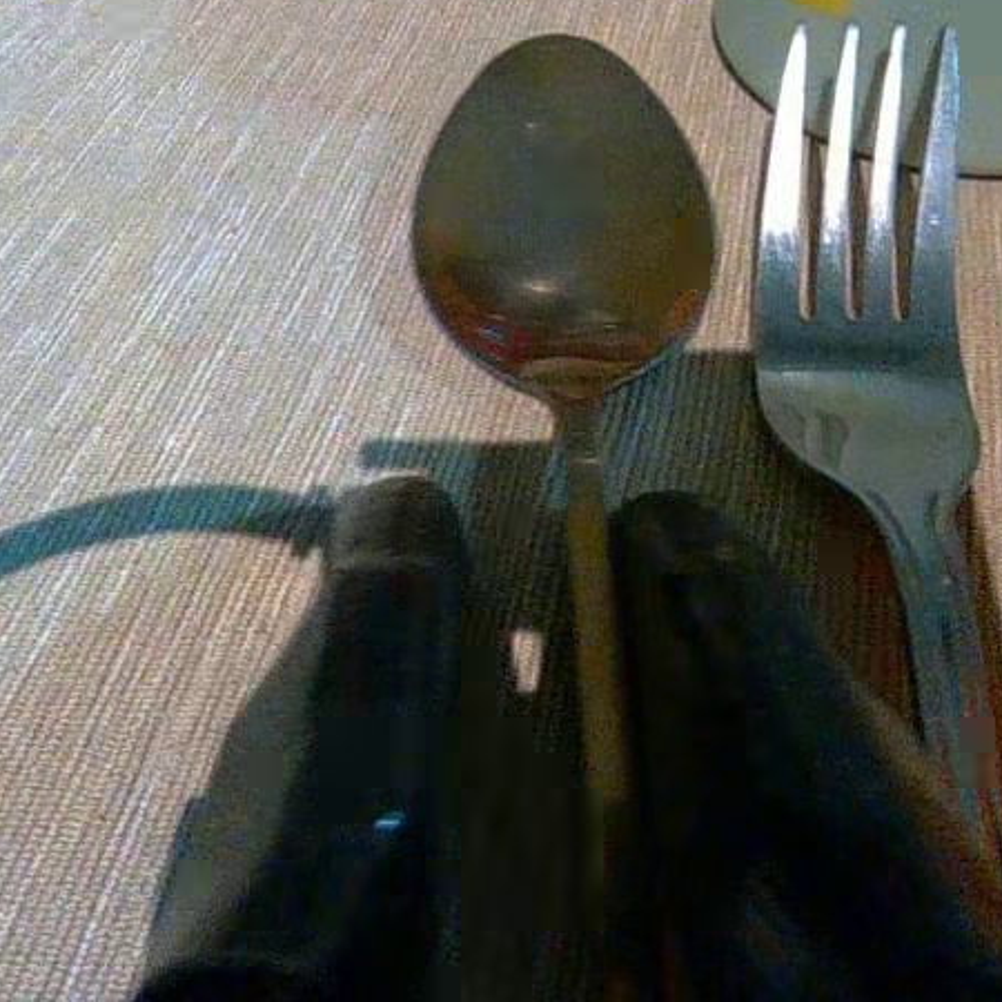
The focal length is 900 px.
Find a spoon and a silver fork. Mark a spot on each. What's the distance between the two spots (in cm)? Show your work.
Spoon: at (562, 221), depth ≈ 12.9 cm
Silver fork: at (865, 395), depth ≈ 11.1 cm
Difference across the image ≈ 4.4 cm
Depth difference = 12.9 - 11.1 = 1.8 cm
Distance = √(difference across the image² + depth difference²) = √(4.4² + 1.8²) = 4.8 cm
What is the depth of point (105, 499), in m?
0.112
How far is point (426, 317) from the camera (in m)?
0.127
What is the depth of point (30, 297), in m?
0.133
